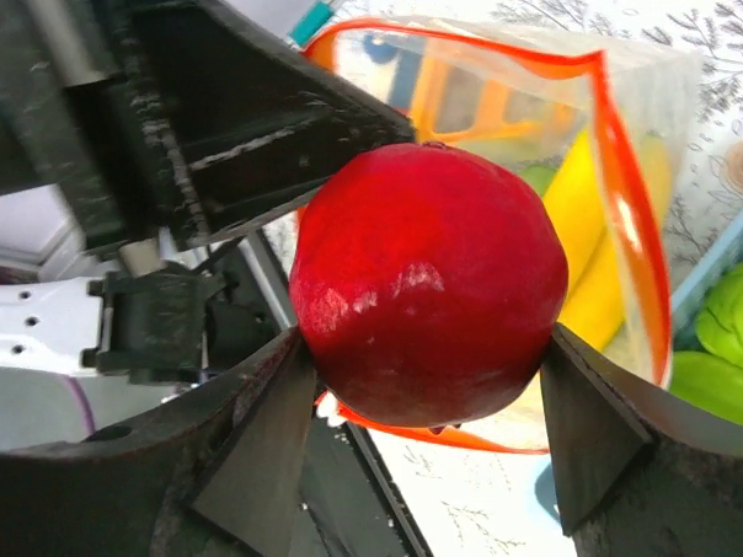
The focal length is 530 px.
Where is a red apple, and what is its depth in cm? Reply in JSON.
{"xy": [431, 267], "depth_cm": 10.6}
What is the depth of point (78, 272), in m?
0.63
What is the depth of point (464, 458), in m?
0.39
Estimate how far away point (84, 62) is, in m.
0.11
